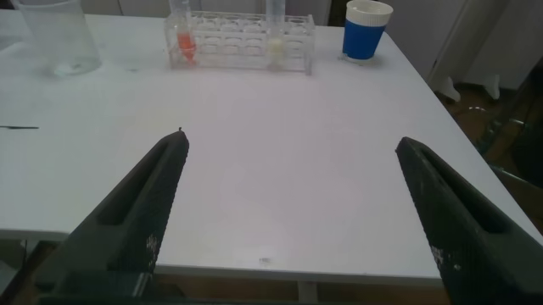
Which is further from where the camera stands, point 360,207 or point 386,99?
point 386,99

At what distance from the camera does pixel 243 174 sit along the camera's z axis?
30.2cm

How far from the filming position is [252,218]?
0.857ft

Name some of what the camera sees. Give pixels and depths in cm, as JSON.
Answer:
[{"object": "red tube", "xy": [183, 34], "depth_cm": 43.8}]

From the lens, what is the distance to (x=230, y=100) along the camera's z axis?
1.329 feet

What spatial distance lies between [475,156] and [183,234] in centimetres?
35.1

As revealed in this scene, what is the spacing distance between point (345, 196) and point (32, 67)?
53.7 cm

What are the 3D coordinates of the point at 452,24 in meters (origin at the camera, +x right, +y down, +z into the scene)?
(0.920, -0.656, 1.367)

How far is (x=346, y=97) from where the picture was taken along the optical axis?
0.423 m

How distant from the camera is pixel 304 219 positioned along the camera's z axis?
10.34 inches

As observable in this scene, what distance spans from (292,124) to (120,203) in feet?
0.992

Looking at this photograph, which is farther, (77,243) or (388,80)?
(388,80)

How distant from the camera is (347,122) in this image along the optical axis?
0.377m

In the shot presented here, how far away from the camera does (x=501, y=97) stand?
5.682 feet

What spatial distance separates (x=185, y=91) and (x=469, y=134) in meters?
1.614

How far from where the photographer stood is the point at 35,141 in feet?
1.072

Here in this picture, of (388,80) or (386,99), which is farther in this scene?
(388,80)

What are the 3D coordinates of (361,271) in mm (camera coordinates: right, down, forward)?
(76, 96, 227)
